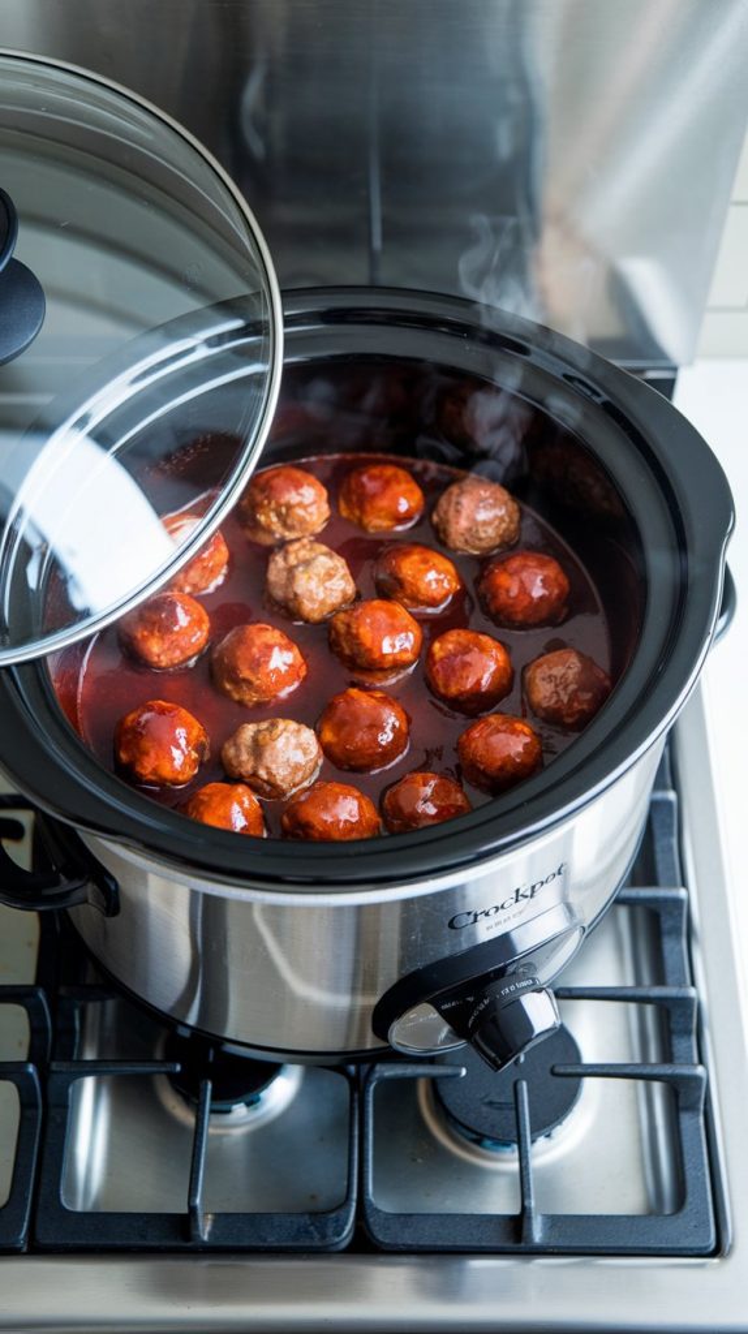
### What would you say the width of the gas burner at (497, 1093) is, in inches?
2.6 in

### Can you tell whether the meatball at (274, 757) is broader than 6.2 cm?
no

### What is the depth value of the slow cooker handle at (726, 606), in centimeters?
89.1 cm

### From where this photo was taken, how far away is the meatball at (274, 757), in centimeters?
88.6 cm

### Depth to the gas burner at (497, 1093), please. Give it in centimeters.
93.0 cm

